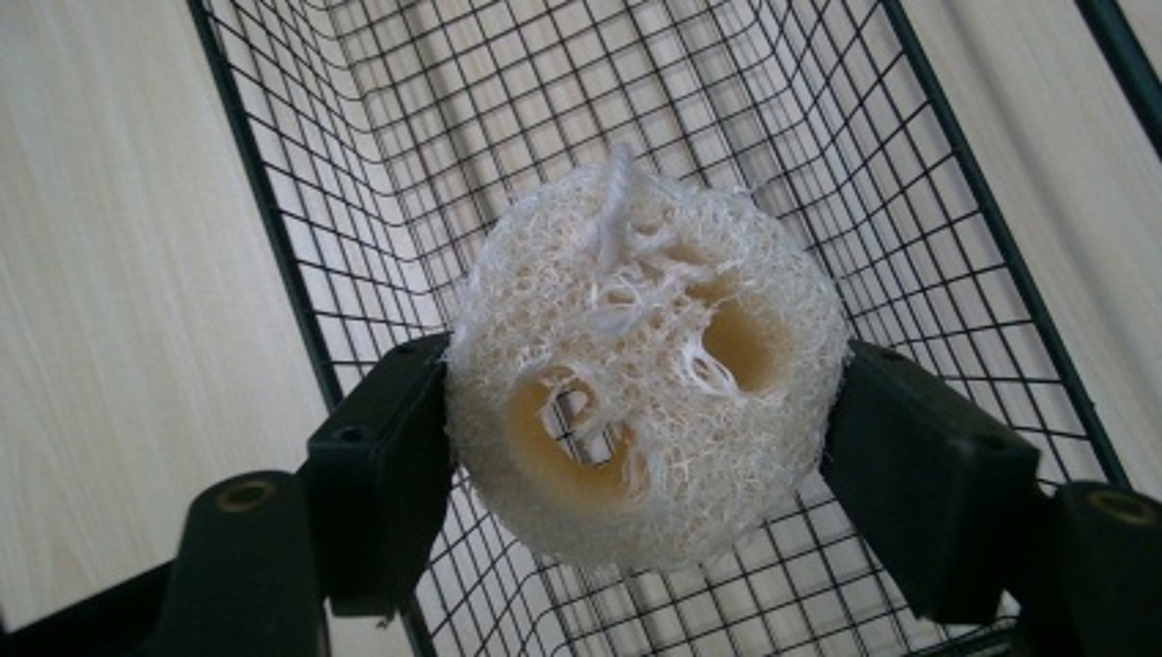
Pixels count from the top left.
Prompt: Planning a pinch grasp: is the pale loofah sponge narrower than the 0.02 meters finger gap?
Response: no

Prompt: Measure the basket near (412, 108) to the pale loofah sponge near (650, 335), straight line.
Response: approx. 0.182 meters

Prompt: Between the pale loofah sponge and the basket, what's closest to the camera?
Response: the pale loofah sponge

